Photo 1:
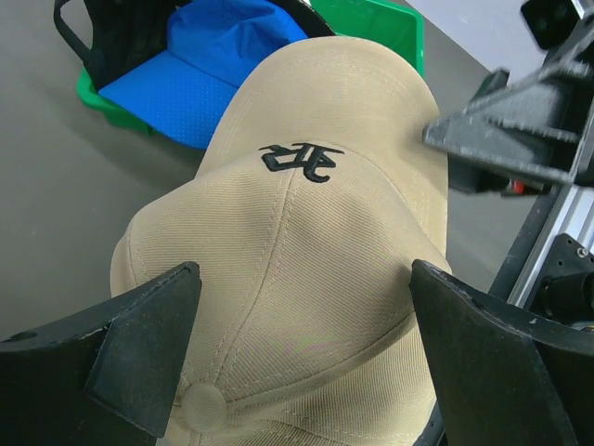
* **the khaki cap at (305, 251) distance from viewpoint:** 0.154 meters
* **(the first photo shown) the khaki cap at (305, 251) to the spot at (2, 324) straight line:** 0.334 meters
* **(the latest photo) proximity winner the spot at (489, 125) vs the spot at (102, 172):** The spot at (489, 125)
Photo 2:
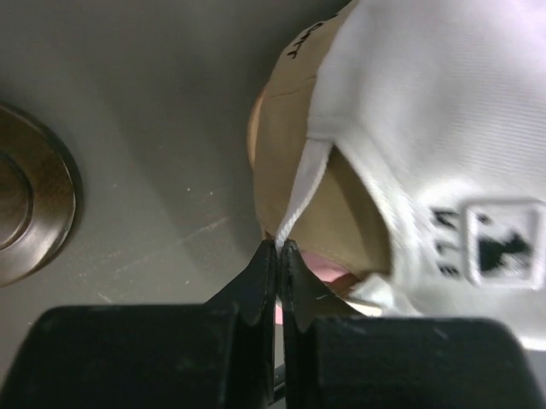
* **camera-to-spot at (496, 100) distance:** 0.103 meters
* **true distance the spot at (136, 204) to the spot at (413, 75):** 0.262 meters
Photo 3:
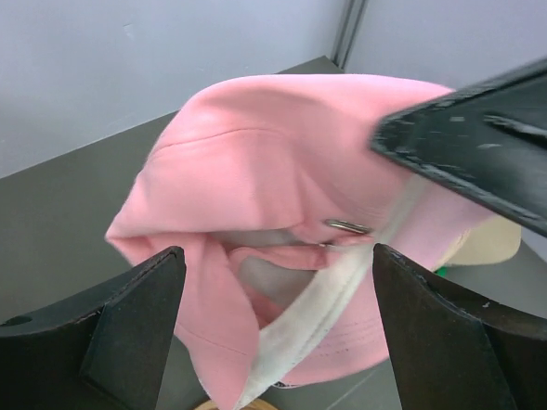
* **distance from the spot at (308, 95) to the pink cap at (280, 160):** 0.031 meters
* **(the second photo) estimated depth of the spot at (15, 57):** 0.259 meters
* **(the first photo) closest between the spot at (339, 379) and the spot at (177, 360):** The spot at (177, 360)
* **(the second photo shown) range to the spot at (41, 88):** 0.267 meters
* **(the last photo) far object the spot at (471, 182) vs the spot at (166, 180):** The spot at (166, 180)
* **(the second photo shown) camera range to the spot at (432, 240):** 0.115 meters
